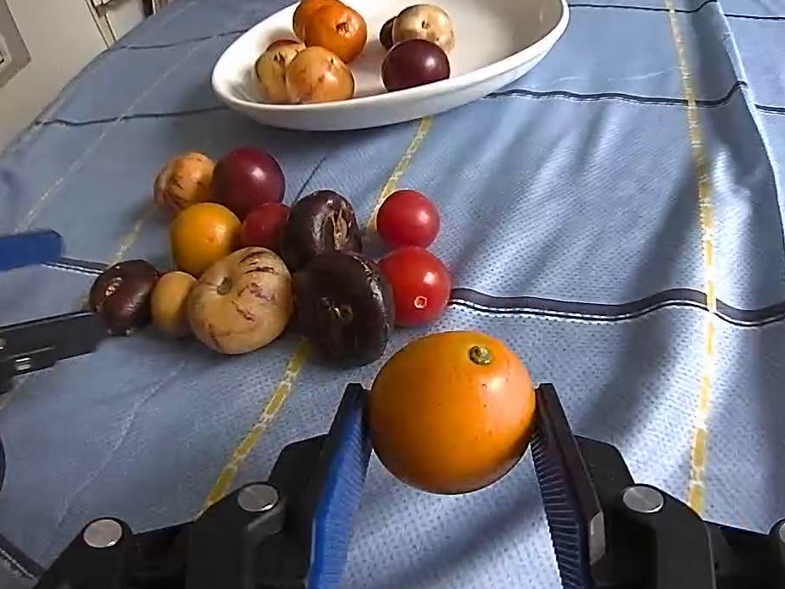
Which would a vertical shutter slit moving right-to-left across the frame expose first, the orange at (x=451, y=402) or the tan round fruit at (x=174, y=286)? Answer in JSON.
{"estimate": "the orange"}

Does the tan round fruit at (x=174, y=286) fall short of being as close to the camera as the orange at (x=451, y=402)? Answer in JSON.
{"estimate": "yes"}

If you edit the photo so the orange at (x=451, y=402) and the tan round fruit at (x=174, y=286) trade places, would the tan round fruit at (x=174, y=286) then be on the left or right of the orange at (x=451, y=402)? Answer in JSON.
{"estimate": "right"}

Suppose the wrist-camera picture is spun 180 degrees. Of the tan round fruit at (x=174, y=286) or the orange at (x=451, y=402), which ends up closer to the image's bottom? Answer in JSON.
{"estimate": "the tan round fruit"}

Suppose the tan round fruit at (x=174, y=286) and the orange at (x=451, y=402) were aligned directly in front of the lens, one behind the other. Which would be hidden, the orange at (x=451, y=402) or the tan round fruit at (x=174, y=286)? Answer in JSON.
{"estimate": "the tan round fruit"}

